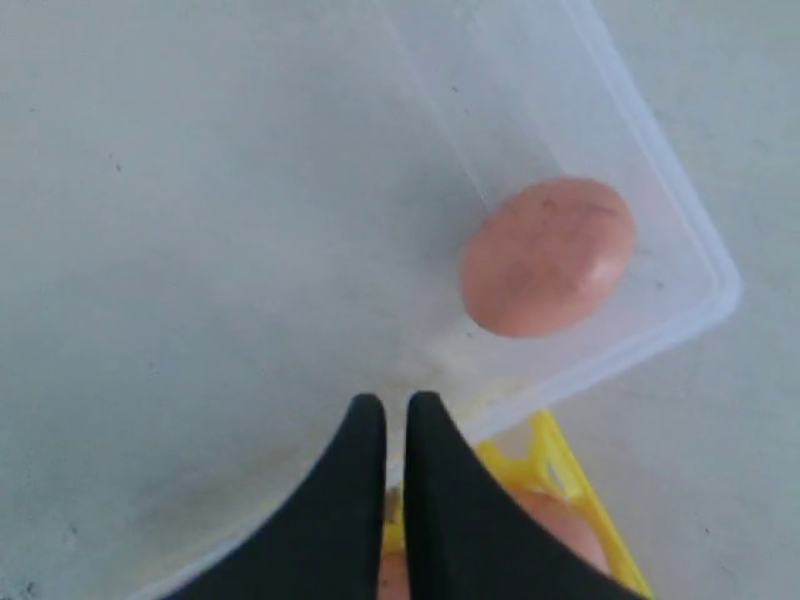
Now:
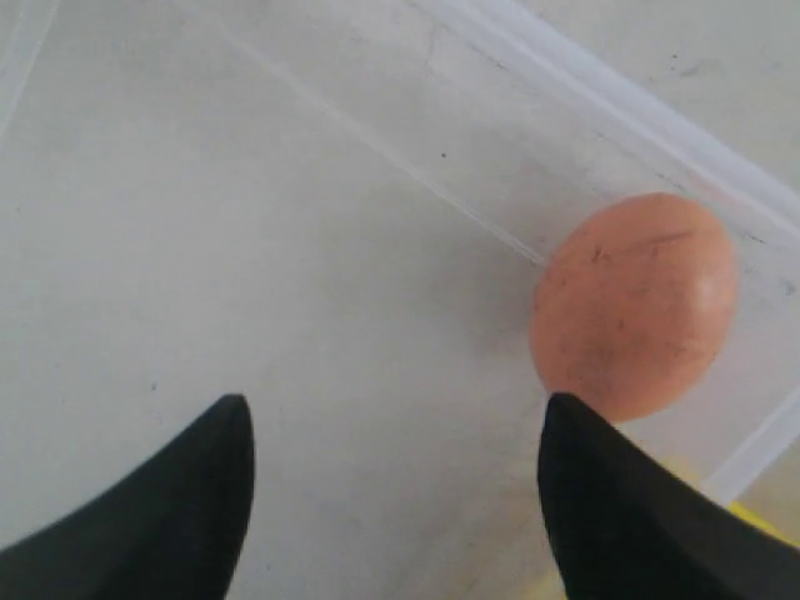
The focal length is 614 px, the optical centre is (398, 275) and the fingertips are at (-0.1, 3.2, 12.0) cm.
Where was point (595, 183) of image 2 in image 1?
[552, 159]
